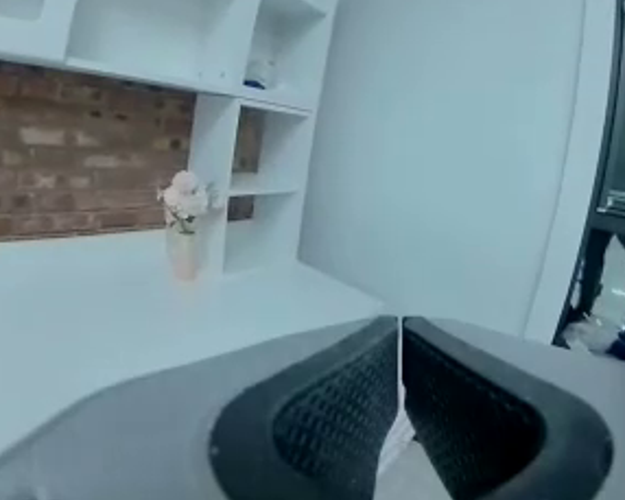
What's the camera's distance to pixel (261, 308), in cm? 86.1 centimetres
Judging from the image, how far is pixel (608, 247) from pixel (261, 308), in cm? 137.6 centimetres
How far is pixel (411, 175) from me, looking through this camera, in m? 1.122 metres
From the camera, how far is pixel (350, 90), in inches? 48.6 inches
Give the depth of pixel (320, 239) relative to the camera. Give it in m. 1.494 metres
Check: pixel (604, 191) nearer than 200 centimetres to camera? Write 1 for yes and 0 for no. 1
